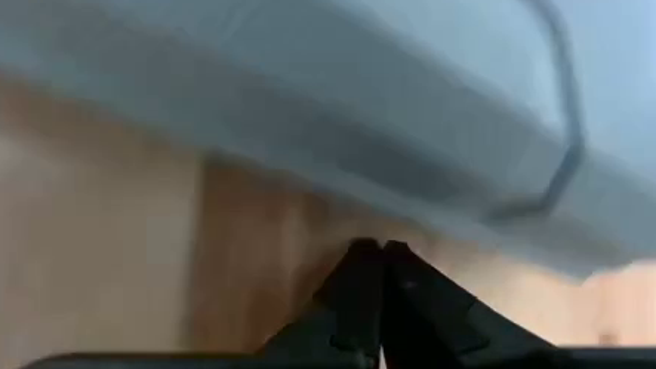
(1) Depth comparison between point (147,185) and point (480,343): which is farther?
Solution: point (147,185)
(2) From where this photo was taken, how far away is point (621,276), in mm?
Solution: approx. 167 mm
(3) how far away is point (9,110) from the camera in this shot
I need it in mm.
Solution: approx. 80 mm
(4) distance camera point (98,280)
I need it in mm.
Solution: approx. 84 mm
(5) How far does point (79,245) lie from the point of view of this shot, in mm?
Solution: approx. 83 mm
